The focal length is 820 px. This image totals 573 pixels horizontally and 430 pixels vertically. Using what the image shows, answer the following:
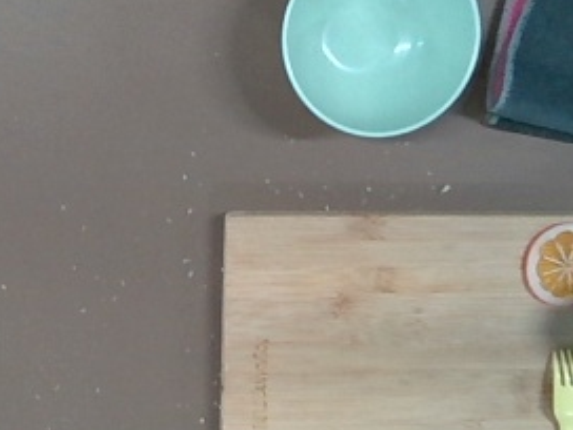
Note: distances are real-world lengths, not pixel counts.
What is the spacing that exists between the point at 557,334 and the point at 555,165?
0.116 meters

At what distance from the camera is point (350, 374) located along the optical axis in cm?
58.4

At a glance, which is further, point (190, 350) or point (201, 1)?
point (190, 350)

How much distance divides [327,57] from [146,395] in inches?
10.51

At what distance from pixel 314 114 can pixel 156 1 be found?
13.0 centimetres

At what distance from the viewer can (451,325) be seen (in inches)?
23.06

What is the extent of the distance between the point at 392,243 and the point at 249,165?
11.0 centimetres

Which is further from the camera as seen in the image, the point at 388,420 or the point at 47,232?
the point at 388,420

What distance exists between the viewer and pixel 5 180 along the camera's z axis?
0.532m

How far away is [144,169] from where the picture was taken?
21.47 inches

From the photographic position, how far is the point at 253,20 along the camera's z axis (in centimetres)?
53.5

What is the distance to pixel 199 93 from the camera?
0.540 metres

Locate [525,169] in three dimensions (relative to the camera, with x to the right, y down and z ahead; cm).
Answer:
(16.0, -3.2, 58.4)

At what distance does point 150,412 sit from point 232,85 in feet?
0.787

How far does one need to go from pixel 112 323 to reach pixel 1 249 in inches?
3.68

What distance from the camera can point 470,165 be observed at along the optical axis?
1.897ft

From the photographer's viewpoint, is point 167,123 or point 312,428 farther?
point 312,428

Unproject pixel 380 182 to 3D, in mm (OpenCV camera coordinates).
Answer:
(62, -23, 571)

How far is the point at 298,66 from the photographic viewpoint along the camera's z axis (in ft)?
1.695

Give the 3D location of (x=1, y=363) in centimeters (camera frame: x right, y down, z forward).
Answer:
(-20.2, 10.6, 56.0)

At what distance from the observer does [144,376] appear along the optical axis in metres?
0.577
